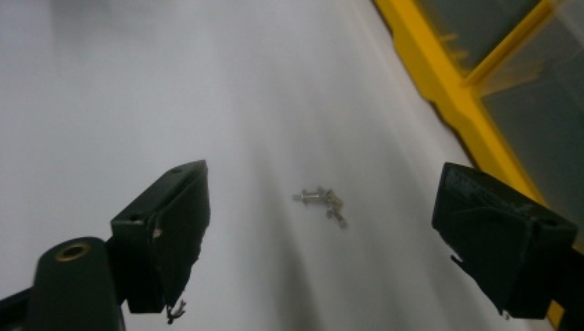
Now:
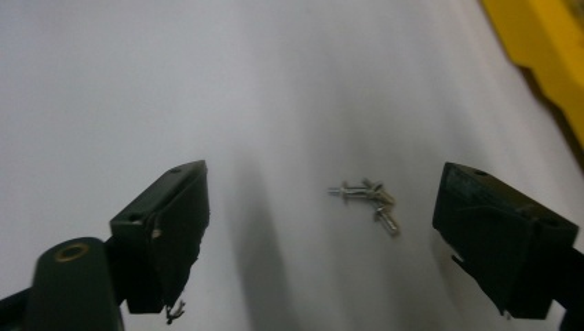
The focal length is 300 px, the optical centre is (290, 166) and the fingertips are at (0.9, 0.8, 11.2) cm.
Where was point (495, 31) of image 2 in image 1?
[410, 75]
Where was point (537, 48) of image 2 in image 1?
[435, 88]
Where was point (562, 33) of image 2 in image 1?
[448, 78]
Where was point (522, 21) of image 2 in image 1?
[424, 69]
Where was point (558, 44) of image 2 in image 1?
[446, 86]
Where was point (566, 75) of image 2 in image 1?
[453, 106]
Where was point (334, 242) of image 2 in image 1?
[297, 236]
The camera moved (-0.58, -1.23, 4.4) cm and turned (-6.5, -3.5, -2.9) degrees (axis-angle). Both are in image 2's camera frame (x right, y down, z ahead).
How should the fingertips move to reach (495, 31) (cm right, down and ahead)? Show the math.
Match in image 1: (410, 75)
Lens distortion: small
Corrected for the turn = (410, 75) rotated by (6.5, 3.5, 2.9) degrees = (443, 40)
Shift in x = 443 - 495 = -52 px
Pixels from centre = 443 - 290 = 153 px
Depth = (focal length × move right - pixels from centre × move ahead) / shift = (300 × (-0.58) - 153 × 4.4) / (-52) = (-174 - 673.2) / (-52) = -847.2 / (-52) = 16.3 cm
Right of the camera = (x - centre x) × depth / focal length = (495 - 290) × 16.3 / 300 = 11.1 cm
Down from the camera = (y - centre y) × depth / focal length = (31 - 166) × 16.3 / 300 = -7.3 cm
Offset = (right, down, depth) - fingertips = (11.1, -7.3, 16.3) - (0.9, 0.8, 11.2) = (10.2, -8.1, 5.1) cm
Between the fingers? no
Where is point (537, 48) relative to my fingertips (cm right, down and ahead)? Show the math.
Match in image 1: (435, 88)
Lens distortion: small
Corrected for the turn = (435, 88) rotated by (6.5, 3.5, 2.9) degrees = (469, 56)
Shift in x = 469 - 537 = -68 px
Pixels from centre = 469 - 290 = 179 px
Depth = (focal length × move right - pixels from centre × move ahead) / shift = (300 × (-0.58) - 179 × 4.4) / (-68) = (-174 - 787.6) / (-68) = -961.6 / (-68) = 14.1 cm
Right of the camera = (x - centre x) × depth / focal length = (537 - 290) × 14.1 / 300 = 11.6 cm
Down from the camera = (y - centre y) × depth / focal length = (48 - 166) × 14.1 / 300 = -5.5 cm
Offset = (right, down, depth) - fingertips = (11.6, -5.5, 14.1) - (0.9, 0.8, 11.2) = (10.7, -6.3, 2.9) cm
Between the fingers? no
